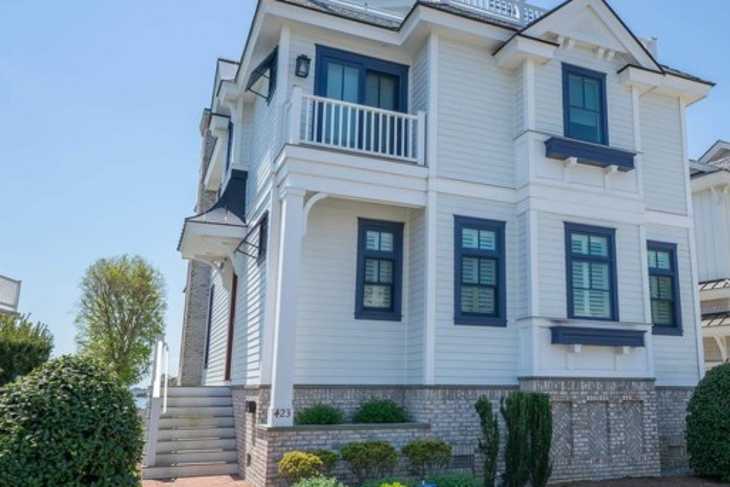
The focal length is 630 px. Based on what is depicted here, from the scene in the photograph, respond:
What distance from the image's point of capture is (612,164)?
12.7 meters

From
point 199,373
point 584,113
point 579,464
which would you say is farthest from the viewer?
point 199,373

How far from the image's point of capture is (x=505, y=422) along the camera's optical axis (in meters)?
11.0

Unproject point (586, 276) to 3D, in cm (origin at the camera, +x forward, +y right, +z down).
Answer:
(1234, 449, 67)

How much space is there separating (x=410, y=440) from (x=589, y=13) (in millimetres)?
9722

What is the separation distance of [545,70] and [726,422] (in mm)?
7807

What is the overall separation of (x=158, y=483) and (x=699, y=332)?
11.4 meters

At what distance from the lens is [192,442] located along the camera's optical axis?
12872 millimetres

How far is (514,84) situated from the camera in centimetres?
1325

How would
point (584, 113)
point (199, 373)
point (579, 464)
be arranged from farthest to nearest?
point (199, 373), point (584, 113), point (579, 464)

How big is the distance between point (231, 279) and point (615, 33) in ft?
35.2

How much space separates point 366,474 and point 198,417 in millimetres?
4727

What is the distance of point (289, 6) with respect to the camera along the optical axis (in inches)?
482

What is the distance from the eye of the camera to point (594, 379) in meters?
11.6

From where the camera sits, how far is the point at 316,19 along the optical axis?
40.7ft

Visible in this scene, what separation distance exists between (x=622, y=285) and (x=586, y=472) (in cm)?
385

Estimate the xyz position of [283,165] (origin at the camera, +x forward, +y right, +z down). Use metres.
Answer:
(11.60, -1.39, -1.37)

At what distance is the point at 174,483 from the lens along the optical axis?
1143 centimetres

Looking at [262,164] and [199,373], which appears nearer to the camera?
[262,164]

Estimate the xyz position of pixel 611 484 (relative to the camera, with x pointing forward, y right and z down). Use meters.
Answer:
(10.76, 4.38, 4.31)

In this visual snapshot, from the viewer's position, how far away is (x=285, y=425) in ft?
33.7

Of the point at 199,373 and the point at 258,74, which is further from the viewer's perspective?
the point at 199,373
